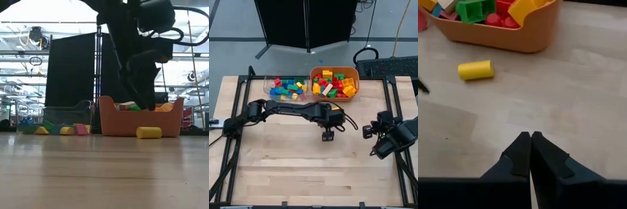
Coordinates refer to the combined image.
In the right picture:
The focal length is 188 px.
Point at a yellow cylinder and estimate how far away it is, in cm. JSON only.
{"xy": [476, 71], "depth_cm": 34.6}
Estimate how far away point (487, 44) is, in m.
0.37
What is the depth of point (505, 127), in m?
0.32
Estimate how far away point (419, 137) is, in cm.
33.3
